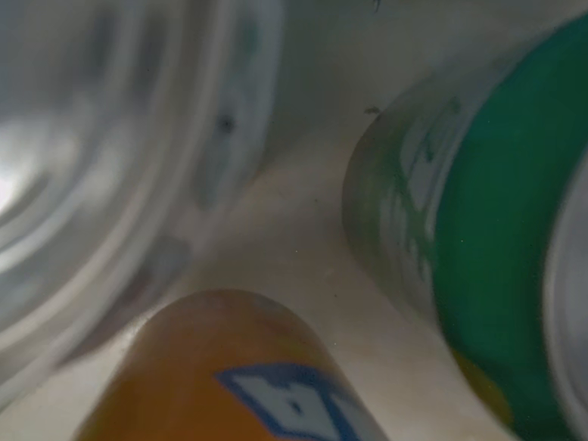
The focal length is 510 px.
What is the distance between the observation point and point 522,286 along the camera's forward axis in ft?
0.207

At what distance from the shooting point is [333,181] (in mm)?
167

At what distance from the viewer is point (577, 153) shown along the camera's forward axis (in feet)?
0.198

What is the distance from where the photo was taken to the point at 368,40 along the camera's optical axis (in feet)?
0.527

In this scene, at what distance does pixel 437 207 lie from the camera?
7.7 centimetres

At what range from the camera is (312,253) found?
0.170 meters

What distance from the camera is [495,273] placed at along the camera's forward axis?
0.067 m

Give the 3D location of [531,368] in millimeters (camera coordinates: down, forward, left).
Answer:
(16, 63, -27)

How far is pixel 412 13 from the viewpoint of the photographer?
0.160 meters

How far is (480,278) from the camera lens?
0.068 m
